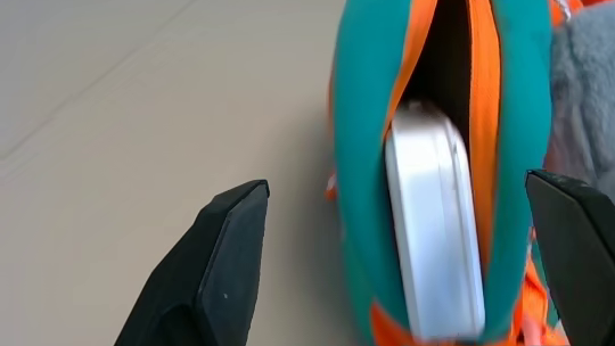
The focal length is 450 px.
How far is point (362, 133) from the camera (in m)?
0.167
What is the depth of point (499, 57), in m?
0.154
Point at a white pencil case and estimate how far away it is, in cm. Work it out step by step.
Pixel: (433, 216)
Opposite edges: (420, 103), (447, 342)
Size in the image = √((447 - 420)² + (342 - 103)²) = 241 px
Physical size ≈ 9.6 cm
Distance from the camera = focal length × physical size / size in the image = 450 × 9.6 / 241 = 17.9 cm
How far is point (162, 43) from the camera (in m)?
0.533
